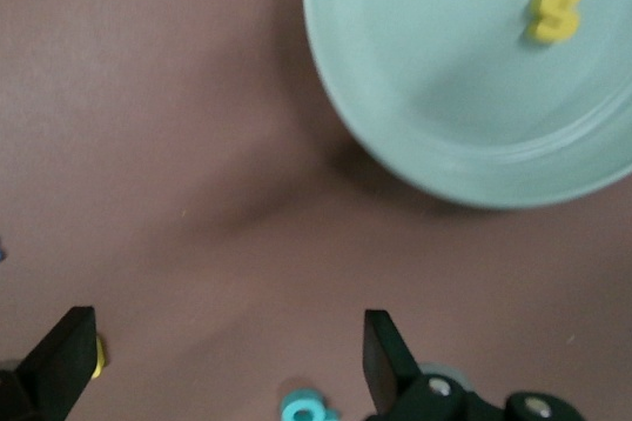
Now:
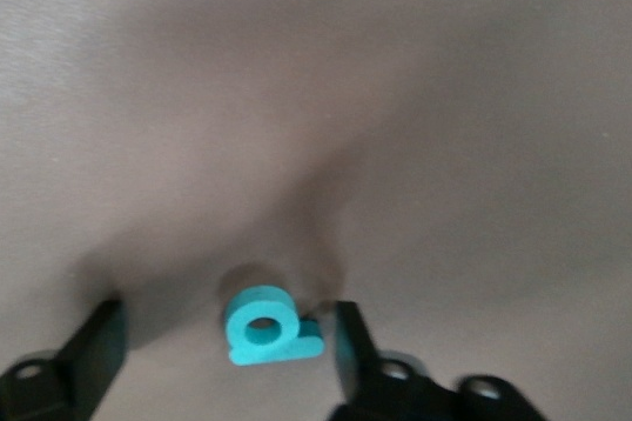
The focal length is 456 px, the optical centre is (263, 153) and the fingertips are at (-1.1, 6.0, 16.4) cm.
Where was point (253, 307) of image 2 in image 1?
[297, 403]
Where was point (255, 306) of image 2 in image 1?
[299, 402]
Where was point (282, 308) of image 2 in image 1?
[314, 404]
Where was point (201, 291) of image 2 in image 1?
[267, 392]
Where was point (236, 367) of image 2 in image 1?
out of view
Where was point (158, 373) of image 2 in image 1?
out of view
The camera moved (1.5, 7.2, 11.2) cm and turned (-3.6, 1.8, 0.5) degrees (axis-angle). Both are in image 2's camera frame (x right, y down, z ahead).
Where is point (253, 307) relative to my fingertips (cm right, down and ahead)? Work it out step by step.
In image 1: (297, 403)
Lens distortion: small
Corrected for the turn = (297, 403) rotated by (3.6, -1.8, -0.5) degrees = (284, 366)
Parallax in y = 366 - 307 = 59 px
Pixels from centre = 366 - 153 = 213 px
Depth = (focal length · move down - pixels from centre · move ahead) / parallax = (456 · 7.2 - 213 · 11.2) / 59 = (3283.2 - 2385.6) / 59 = 897.6 / 59 = 15.2 cm
Right of the camera = (x - centre x) · depth / focal length = (253 - 263) · 15.2 / 456 = -0.3 cm
Down from the camera = (y - centre y) · depth / focal length = (307 - 153) · 15.2 / 456 = 5.1 cm
From the fingertips = (right, down, depth) - fingertips = (-0.3, 5.1, 15.2) - (-1.1, 6.0, 16.4) = (0.8, -0.9, -1.2) cm
Between the fingers? yes
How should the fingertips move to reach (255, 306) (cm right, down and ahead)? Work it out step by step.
In image 1: (299, 402)
Lens distortion: small
Corrected for the turn = (299, 402) rotated by (3.6, -1.8, -0.5) degrees = (286, 365)
Parallax in y = 365 - 306 = 59 px
Pixels from centre = 365 - 153 = 212 px
Depth = (focal length · move down - pixels from centre · move ahead) / parallax = (456 · 7.2 - 212 · 11.2) / 59 = (3283.2 - 2374.4) / 59 = 908.8 / 59 = 15.4 cm
Right of the camera = (x - centre x) · depth / focal length = (255 - 263) · 15.4 / 456 = -0.3 cm
Down from the camera = (y - centre y) · depth / focal length = (306 - 153) · 15.4 / 456 = 5.2 cm
From the fingertips = (right, down, depth) - fingertips = (-0.3, 5.2, 15.4) - (-1.1, 6.0, 16.4) = (0.8, -0.8, -1.0) cm
Between the fingers? yes
